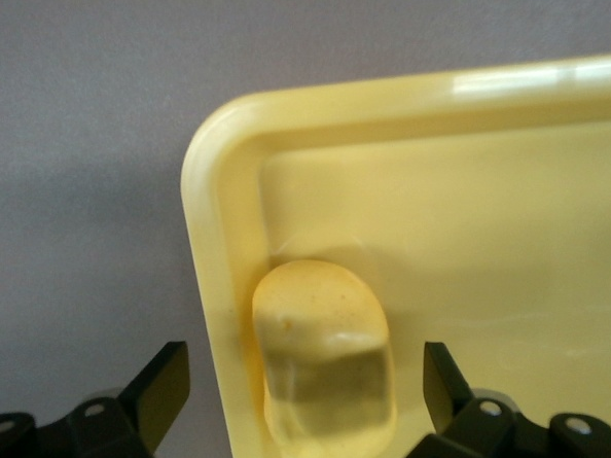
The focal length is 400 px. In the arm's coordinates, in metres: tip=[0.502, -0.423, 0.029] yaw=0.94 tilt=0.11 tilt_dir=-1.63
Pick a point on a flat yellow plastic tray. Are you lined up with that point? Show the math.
Flat yellow plastic tray: at (494, 213)
Going straight down, the gripper lands at: (307, 368)
Error right in the picture: about 0.084 m
Error up in the picture: about 0.059 m
Picture right, in the arm's axes = (cos(yaw), sin(yaw)) = (cos(0.94), sin(0.94)) = (0.590, 0.808)
Picture up, in the arm's axes = (-sin(yaw), cos(yaw)) = (-0.808, 0.590)
Move = error right * picture right + error up * picture up = 0.084 * (0.590, 0.808) + 0.059 * (-0.808, 0.590) = (0.002, 0.103) m
Goal = tip + move = (0.502, -0.423) + (0.002, 0.103) = (0.504, -0.320) m
Length of the move = sqrt(0.002^2 + 0.103^2) = 0.103 m
Lined up (within 0.02 m)? 0.103 >= 0.02, so no
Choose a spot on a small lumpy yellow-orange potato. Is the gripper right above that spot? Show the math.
Small lumpy yellow-orange potato: at (321, 352)
Going straight down, the gripper lands at: (307, 368)
Error right in the picture: about 0.006 m
Error up in the picture: about 0.008 m
Picture right, in the arm's axes = (cos(yaw), sin(yaw)) = (cos(0.94), sin(0.94)) = (0.590, 0.808)
Picture up, in the arm's axes = (-sin(yaw), cos(yaw)) = (-0.808, 0.590)
Move = error right * picture right + error up * picture up = 0.006 * (0.590, 0.808) + 0.008 * (-0.808, 0.590) = (-0.003, 0.010) m
Goal = tip + move = (0.502, -0.423) + (-0.003, 0.010) = (0.499, -0.413) m
Length of the move = sqrt((-0.003)^2 + 0.010^2) = 0.010 m
Lined up (within 0.02 m)? 0.010 < 0.02, so yes
